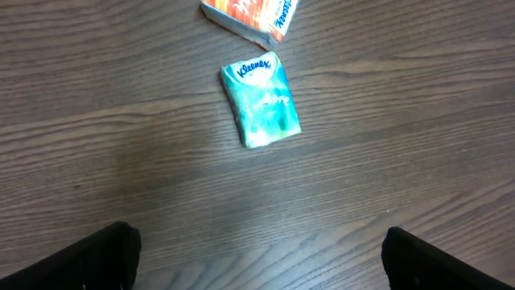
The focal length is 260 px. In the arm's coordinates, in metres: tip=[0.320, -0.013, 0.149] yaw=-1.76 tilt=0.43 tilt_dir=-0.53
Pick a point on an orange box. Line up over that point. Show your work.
Orange box: pixel (258, 18)
Going straight down, the gripper lands at: (232, 172)
Error right in the picture ≈ 0.019 m
Error up in the picture ≈ 0.133 m
Picture right, in the arm's axes = (cos(yaw), sin(yaw)) = (cos(-1.76), sin(-1.76)) = (-0.188, -0.982)
Picture up, in the arm's axes = (-sin(yaw), cos(yaw)) = (0.982, -0.188)
Move = error right × picture right + error up × picture up = 0.019 × (-0.188, -0.982) + 0.133 × (0.982, -0.188) = (0.127, -0.044) m
Target = tip + move = (0.320, -0.013) + (0.127, -0.044) = (0.447, -0.057) m
Distance to move = √(0.127² + (-0.044)²) = 0.134 m
Already lined up (within 0.02 m)? 0.134 ≥ 0.02, so no
